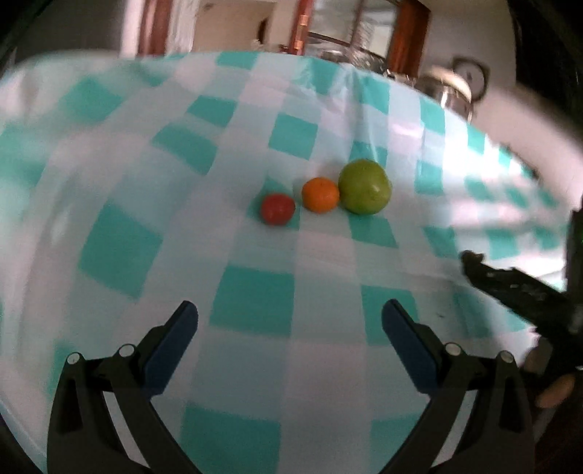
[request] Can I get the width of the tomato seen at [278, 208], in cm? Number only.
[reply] 3.2
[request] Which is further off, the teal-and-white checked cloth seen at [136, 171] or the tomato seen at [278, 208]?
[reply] tomato
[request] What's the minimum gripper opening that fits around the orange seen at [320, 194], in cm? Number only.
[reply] 3.9
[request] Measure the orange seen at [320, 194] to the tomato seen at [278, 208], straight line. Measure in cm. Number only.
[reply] 5.1
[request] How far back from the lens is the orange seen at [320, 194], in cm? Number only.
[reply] 22.4
